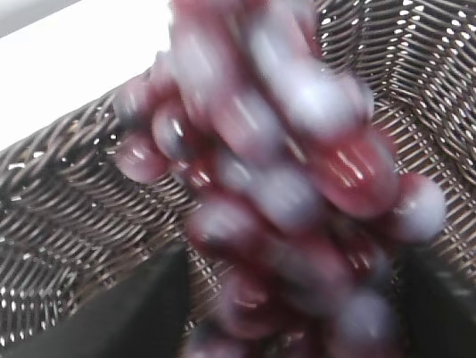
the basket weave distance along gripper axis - 5.0 inches
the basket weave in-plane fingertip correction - 3.3 inches right; 1.7 inches up
